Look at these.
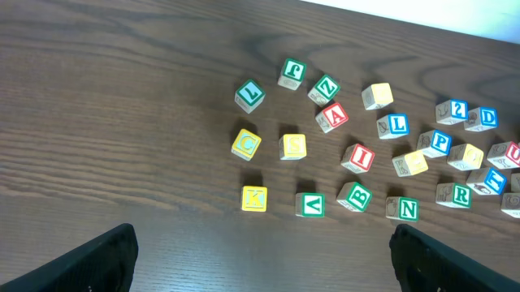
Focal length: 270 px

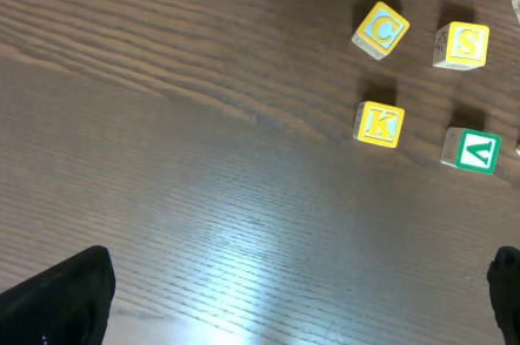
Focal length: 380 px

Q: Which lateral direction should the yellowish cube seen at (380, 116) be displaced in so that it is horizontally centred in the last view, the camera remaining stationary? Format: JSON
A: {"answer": "left"}
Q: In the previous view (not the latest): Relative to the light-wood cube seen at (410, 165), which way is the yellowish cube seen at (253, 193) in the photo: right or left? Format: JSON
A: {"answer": "left"}
